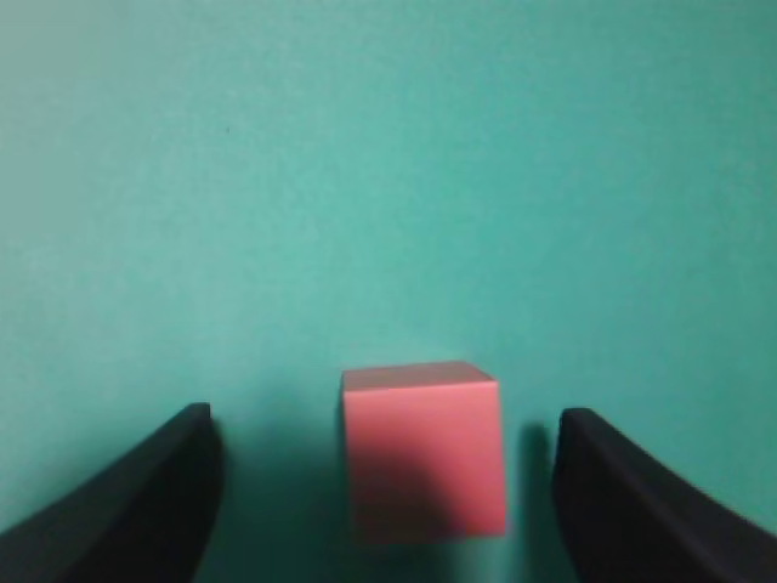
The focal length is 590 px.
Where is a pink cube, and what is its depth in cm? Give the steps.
Position in the image: (421, 422)
Opposite edges: (418, 364), (432, 541)
Span in the image = √((432 − 418)² + (541 − 364)²) = 178 px
Real span ≈ 3.7 cm
Depth = focal length × real span ÷ span in the image = 590 × 3.7 ÷ 178 = 12.3 cm
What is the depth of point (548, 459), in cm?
14.8
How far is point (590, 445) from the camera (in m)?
0.10
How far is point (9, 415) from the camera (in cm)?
13.8
